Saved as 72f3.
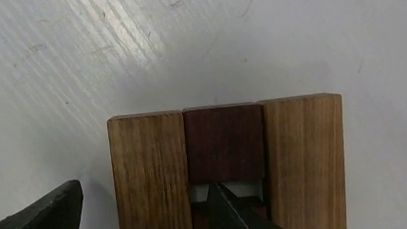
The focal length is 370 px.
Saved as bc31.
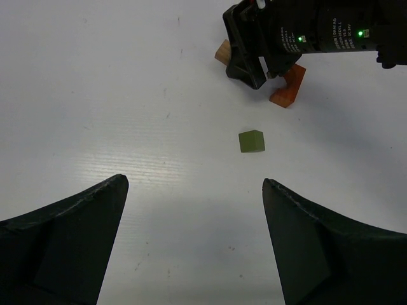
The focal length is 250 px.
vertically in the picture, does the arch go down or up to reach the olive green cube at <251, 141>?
down

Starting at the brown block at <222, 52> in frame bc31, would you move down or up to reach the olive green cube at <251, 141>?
down

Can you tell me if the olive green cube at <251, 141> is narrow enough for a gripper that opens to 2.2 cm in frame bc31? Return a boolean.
false

